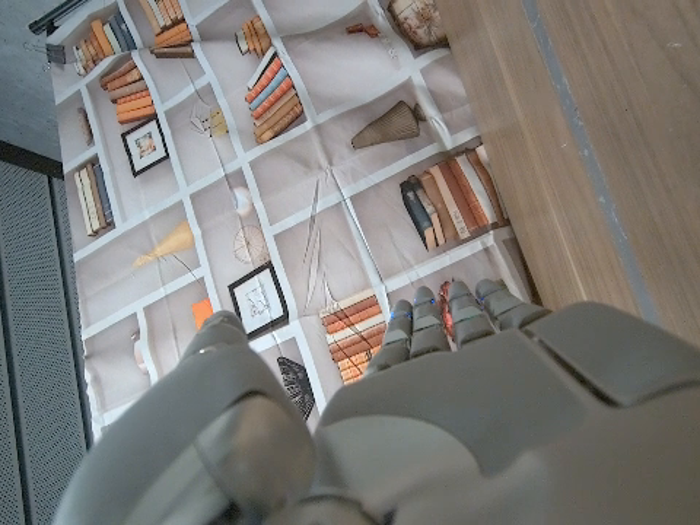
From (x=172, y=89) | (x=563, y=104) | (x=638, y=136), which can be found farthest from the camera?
(x=172, y=89)

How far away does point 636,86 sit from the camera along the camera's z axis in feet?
0.603

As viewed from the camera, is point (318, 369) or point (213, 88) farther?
point (213, 88)

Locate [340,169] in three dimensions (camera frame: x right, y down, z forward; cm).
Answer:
(-1.4, -15.2, 58.9)

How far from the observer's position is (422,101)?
0.567 metres

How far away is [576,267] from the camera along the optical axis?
0.320 m

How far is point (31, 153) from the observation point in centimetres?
137.5

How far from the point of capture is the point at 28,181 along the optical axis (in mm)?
1332

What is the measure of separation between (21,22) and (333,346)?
1.187m

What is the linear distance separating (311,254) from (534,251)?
354 millimetres

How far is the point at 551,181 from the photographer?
1.054ft

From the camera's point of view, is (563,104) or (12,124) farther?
(12,124)

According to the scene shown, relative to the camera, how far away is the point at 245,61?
26.99 inches

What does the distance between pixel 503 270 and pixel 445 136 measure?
23.1 centimetres

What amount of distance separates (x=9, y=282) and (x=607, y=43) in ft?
5.306

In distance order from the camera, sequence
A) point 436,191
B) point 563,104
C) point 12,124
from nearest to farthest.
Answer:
point 563,104 → point 436,191 → point 12,124

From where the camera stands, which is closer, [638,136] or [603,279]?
[638,136]

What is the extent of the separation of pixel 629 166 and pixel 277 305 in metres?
0.506

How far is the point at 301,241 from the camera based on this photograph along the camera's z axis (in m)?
0.588

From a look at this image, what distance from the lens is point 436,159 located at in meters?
0.541

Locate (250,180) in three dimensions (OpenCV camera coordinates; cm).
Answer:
(-18.7, -14.4, 64.3)

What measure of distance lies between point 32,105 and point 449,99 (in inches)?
55.16

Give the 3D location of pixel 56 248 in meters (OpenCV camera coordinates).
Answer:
(-1.105, -0.045, 1.337)
